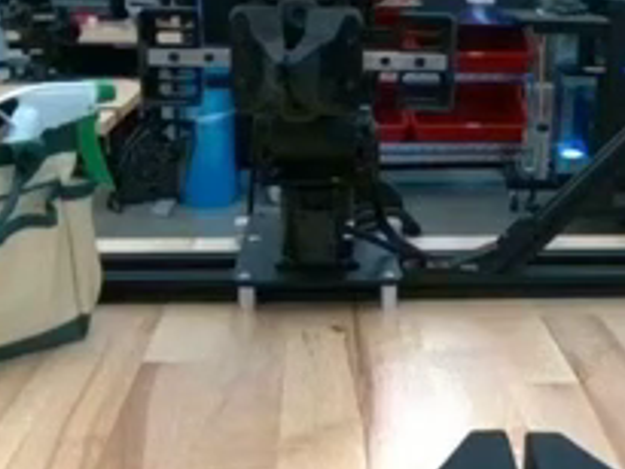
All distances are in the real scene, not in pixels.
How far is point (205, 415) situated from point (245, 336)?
12.6 centimetres

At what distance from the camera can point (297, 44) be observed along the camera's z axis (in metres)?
0.568

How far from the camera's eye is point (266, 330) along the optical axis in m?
0.705

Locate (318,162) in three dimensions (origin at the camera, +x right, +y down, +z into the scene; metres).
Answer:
(0.007, -0.052, 0.740)

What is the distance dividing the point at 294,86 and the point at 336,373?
0.620 feet

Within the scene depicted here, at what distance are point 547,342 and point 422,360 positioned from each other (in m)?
0.094

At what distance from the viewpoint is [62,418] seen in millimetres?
572

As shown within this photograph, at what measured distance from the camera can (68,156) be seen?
2.201ft

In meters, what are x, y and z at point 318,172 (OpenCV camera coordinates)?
(0.007, -0.045, 0.747)

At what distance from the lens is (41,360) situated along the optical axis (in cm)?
65.6

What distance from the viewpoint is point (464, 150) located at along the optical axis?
4317 millimetres

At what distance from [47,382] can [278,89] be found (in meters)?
0.236

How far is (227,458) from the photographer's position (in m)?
0.517

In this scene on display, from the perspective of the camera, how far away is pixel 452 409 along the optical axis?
0.567m

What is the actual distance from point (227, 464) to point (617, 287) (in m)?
0.390

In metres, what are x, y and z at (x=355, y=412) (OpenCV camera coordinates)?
(0.026, 0.103, 0.567)

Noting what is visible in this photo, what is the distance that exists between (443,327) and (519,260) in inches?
4.06

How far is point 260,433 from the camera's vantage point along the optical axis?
544 mm
